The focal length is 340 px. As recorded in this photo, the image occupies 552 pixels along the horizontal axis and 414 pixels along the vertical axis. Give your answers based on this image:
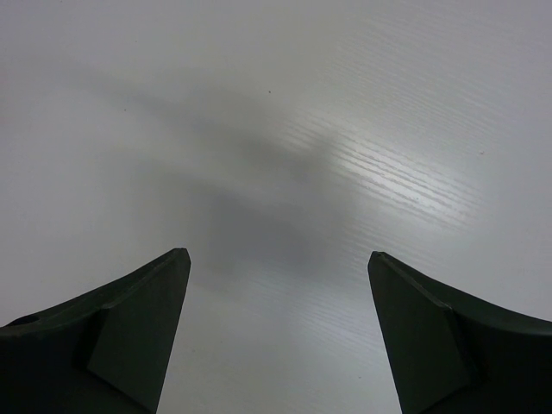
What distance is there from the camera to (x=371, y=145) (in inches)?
9.39

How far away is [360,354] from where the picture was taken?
26.4 cm

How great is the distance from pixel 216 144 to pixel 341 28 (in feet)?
0.387

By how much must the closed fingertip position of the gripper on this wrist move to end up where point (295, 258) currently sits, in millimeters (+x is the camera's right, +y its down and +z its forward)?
(13, 14, 108)

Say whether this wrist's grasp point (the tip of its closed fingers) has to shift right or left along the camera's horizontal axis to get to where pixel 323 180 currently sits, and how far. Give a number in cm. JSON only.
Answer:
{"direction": "right", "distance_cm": 3.2}

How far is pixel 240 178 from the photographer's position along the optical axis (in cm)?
25.2

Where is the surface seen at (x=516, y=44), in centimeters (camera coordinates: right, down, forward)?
(15.3, -10.9, 21.9)

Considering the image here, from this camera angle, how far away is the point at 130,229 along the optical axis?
267 millimetres

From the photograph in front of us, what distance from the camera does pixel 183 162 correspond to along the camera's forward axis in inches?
10.01

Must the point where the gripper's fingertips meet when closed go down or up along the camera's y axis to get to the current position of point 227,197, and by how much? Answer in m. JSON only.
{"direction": "up", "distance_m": 0.031}

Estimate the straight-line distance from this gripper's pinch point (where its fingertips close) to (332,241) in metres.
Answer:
0.110

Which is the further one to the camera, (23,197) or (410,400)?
(23,197)

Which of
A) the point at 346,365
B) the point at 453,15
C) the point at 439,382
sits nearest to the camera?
the point at 439,382

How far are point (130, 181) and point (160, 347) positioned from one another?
0.579 feet

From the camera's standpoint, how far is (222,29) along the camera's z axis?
0.777 feet

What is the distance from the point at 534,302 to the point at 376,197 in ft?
0.454

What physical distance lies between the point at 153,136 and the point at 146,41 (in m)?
0.068

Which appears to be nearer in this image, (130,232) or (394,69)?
(394,69)

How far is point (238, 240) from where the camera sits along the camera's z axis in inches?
10.20

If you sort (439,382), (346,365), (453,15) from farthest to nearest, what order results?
(346,365) > (453,15) > (439,382)

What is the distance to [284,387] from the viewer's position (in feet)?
0.902

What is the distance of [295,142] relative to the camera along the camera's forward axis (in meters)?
0.244

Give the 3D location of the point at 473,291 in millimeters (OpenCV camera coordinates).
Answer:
(141, 59, 247)

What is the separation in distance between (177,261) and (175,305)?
0.056 ft

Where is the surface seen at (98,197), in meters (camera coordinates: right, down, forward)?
(-0.145, -0.011, 0.266)

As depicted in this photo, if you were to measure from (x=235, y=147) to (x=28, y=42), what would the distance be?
176 mm

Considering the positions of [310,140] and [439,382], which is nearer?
[439,382]
